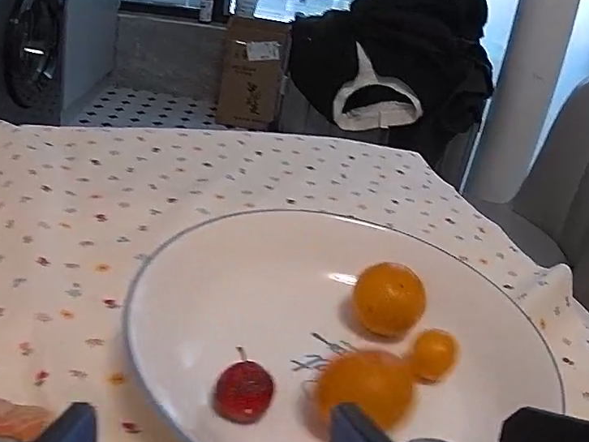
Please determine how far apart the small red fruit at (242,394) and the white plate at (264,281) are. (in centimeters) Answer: 8.8 centimeters.
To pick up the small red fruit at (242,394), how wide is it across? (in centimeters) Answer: 2.4 centimeters.
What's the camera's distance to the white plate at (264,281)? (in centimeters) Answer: 31.9 centimeters.
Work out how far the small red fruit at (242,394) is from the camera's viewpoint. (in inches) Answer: 9.7 inches.
